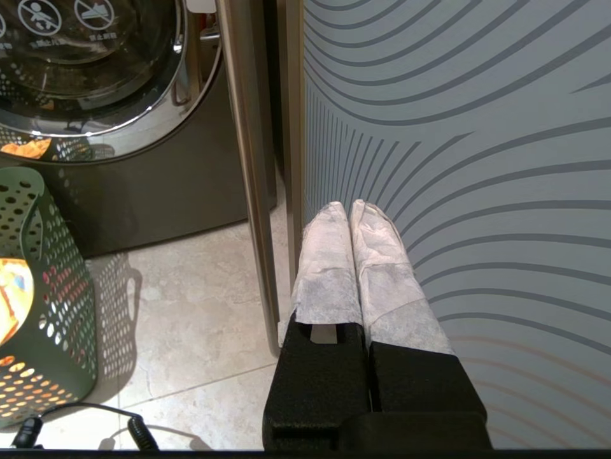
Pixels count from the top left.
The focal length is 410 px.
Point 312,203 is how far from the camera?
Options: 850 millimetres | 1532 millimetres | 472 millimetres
472 millimetres
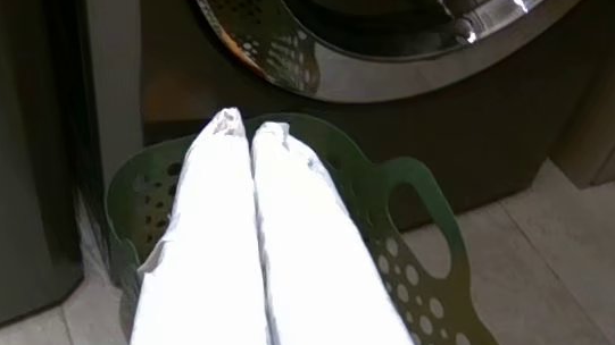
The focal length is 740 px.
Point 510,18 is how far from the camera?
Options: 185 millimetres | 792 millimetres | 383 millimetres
792 millimetres
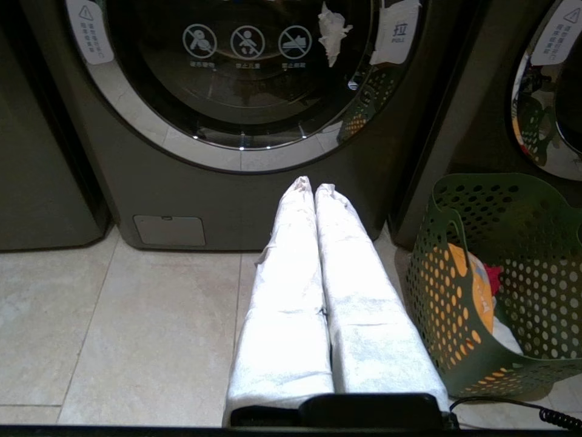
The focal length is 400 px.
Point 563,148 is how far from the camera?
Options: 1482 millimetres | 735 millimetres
735 millimetres
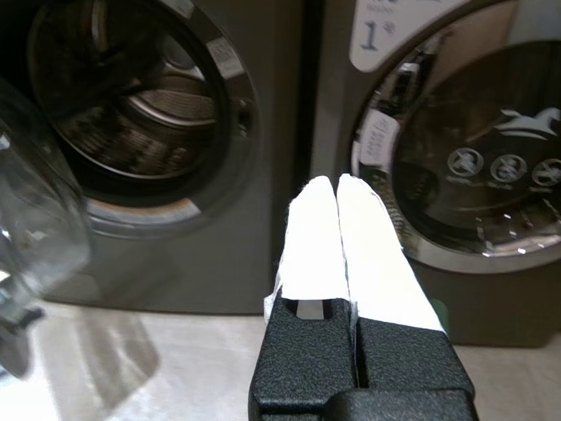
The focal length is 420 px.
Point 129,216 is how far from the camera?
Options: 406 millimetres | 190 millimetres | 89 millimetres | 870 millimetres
870 millimetres
